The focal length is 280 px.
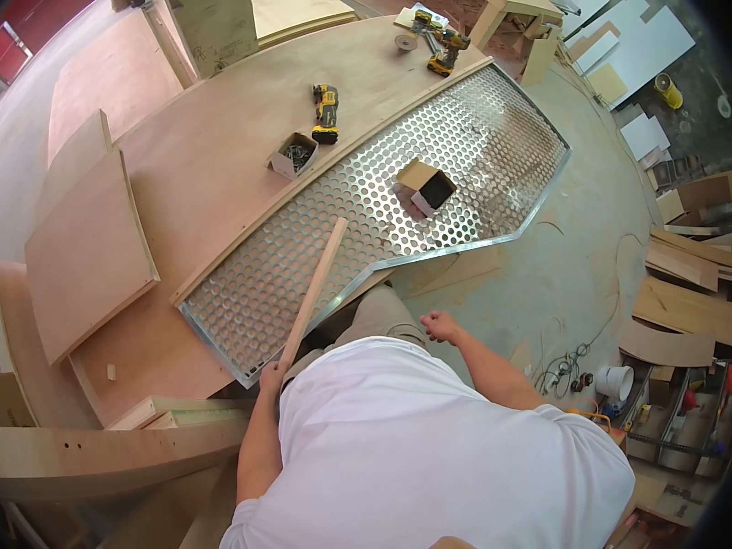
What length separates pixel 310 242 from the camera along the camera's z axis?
84.1 cm

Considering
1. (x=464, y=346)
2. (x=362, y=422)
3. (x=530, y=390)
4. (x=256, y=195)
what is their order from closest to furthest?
(x=362, y=422) < (x=530, y=390) < (x=464, y=346) < (x=256, y=195)

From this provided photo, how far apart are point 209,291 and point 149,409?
41.1 centimetres

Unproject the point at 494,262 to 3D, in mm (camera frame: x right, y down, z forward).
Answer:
(784, -71, 1587)

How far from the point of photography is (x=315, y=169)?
2.710ft

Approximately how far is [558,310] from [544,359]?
0.363m

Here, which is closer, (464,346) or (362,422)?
(362,422)

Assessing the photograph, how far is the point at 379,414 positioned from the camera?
0.286 meters

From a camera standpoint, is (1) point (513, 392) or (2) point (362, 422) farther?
(1) point (513, 392)

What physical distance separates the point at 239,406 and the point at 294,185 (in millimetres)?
796

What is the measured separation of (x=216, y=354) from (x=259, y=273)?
0.935ft

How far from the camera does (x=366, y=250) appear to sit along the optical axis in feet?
2.858

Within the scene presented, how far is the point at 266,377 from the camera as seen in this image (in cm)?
65.4

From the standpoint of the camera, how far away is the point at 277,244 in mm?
826

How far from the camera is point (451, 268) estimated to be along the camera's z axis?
59.12 inches

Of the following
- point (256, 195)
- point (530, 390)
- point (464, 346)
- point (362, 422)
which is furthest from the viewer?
point (256, 195)

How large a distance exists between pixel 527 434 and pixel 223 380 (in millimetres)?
830

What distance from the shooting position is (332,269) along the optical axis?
0.840m

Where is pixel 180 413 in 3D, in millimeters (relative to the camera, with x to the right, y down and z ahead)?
(-470, 362, 542)

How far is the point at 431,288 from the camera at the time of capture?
1498mm

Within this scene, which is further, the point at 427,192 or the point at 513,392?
the point at 427,192

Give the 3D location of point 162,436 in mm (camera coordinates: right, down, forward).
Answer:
(-414, 343, 395)

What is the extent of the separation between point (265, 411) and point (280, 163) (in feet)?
2.205
